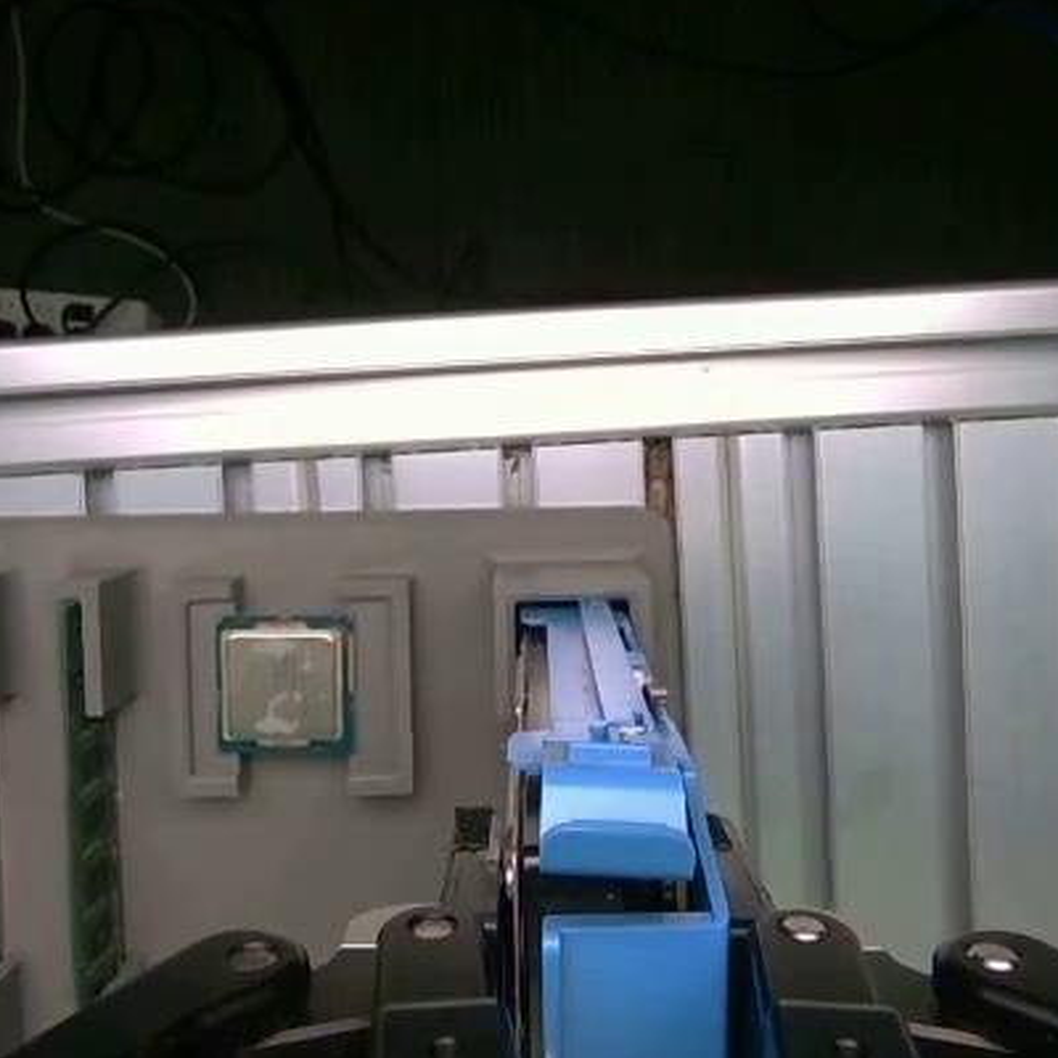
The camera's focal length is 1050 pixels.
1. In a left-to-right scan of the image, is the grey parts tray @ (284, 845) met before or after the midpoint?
before
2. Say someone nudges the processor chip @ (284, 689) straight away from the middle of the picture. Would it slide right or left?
left
